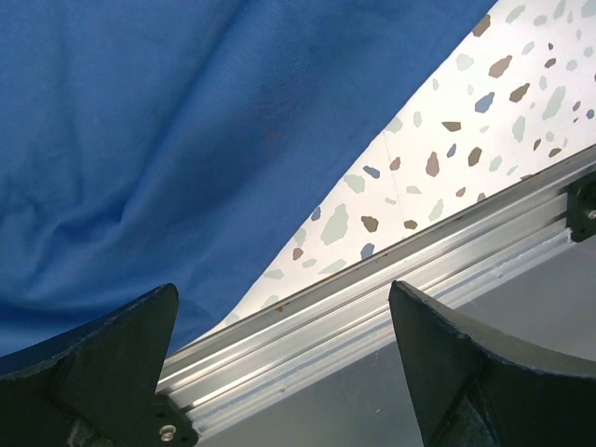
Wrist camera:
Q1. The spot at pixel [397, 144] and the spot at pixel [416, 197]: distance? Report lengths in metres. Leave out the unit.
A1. 0.051

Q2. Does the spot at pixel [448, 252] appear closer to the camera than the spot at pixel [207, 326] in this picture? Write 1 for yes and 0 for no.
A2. 0

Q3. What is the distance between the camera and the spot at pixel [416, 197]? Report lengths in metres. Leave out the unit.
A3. 0.296

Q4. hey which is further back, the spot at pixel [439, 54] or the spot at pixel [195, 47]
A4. spot at pixel [439, 54]

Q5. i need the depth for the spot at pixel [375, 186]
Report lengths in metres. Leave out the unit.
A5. 0.280

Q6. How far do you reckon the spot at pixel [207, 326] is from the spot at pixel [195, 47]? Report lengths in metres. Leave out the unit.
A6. 0.191

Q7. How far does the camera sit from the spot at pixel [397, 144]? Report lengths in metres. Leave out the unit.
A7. 0.269

